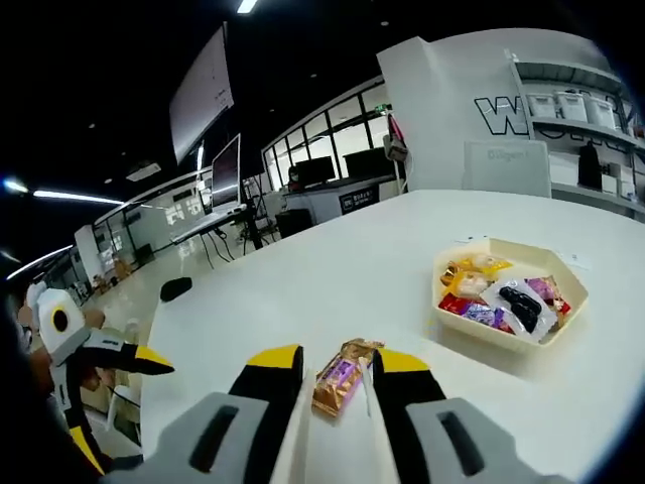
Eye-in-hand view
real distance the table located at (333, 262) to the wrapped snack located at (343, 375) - 0.263 m
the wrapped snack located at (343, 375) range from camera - 0.152 m
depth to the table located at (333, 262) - 0.402 m
